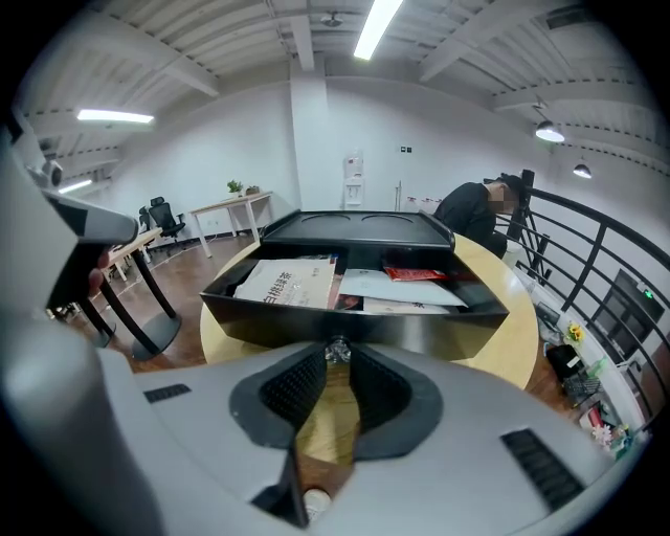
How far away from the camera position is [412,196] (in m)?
2.91

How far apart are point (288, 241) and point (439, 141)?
3.86m

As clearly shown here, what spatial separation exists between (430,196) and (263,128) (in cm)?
358.2

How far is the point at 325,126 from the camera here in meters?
2.17

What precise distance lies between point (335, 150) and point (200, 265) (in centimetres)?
307.3

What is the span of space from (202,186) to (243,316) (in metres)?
4.20

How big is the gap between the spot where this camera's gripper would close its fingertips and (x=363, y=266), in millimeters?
123

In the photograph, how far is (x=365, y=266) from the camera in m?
0.21

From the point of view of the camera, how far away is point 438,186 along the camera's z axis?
2766mm

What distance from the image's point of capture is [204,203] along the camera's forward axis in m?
2.83

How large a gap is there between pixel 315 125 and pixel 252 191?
165.6 cm

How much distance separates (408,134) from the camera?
2.33m

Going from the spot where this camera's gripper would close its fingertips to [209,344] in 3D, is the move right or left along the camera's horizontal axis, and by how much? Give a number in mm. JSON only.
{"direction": "left", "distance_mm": 141}

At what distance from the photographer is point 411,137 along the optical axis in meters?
2.35

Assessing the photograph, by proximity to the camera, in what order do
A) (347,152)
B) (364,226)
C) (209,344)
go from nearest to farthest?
(209,344) → (364,226) → (347,152)

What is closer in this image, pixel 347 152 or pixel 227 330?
pixel 227 330

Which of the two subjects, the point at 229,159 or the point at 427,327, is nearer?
the point at 427,327

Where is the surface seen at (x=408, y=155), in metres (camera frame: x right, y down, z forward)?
(1.413, -2.145, 2.534)

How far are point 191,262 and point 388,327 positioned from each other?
3336 millimetres

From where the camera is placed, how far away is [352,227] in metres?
0.23

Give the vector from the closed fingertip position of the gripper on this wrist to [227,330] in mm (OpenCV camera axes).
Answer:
(-111, 17, 41)

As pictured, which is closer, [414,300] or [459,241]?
[414,300]

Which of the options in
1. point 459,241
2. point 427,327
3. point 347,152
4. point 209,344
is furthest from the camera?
point 347,152

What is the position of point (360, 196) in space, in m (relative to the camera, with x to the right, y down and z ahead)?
(0.447, -1.254, 2.677)

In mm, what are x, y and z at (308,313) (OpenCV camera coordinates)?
(-18, 32, 103)

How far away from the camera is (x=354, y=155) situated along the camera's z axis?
238.3cm

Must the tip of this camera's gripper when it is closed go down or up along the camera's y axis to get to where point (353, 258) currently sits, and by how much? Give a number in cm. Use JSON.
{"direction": "up", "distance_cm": 6.4}
